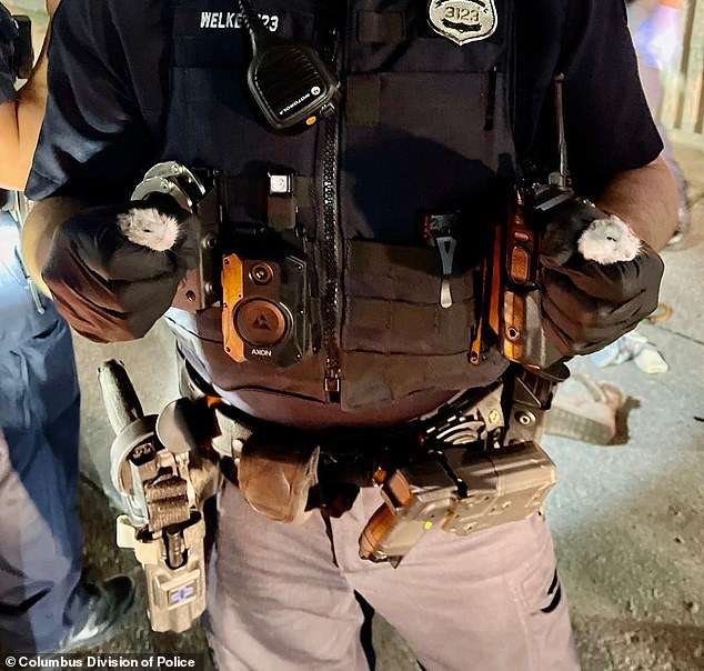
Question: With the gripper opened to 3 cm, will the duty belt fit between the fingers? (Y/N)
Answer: N.

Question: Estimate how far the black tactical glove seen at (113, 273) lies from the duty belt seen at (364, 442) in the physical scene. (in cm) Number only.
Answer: 31.2

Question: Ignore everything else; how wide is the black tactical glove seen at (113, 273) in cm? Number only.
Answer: 11.0

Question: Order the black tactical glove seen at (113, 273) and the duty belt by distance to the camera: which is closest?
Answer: black tactical glove

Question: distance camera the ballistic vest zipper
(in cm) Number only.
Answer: 108.7

